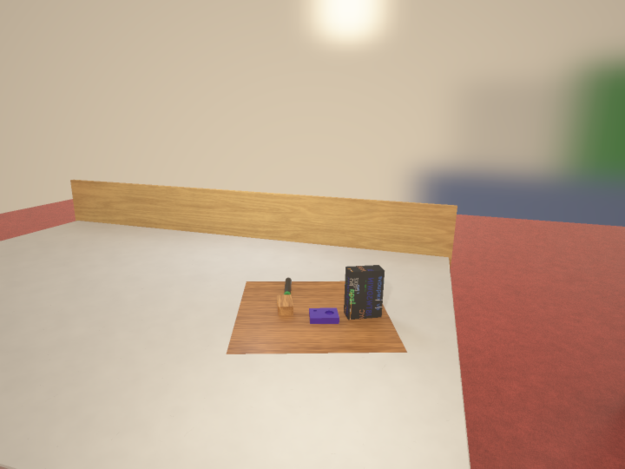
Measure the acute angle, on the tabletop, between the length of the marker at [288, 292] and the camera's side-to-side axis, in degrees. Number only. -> 88
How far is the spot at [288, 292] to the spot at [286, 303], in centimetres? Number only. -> 8.6
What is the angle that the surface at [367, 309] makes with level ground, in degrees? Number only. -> 90
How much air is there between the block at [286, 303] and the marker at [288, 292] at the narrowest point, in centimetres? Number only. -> 2.1
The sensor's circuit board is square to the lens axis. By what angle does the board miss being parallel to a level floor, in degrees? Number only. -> 75
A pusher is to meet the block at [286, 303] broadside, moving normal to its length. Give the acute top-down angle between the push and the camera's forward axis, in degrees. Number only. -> 82
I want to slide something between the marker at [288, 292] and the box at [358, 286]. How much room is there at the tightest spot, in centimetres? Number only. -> 15.7
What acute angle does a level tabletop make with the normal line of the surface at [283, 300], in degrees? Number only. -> 90
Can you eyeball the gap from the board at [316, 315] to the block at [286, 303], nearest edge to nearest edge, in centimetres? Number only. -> 3.9
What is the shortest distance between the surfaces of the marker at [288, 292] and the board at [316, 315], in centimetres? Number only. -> 9.8
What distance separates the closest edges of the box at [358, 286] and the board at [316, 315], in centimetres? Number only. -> 1.9
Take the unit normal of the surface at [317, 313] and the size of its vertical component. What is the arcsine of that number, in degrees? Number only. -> 89
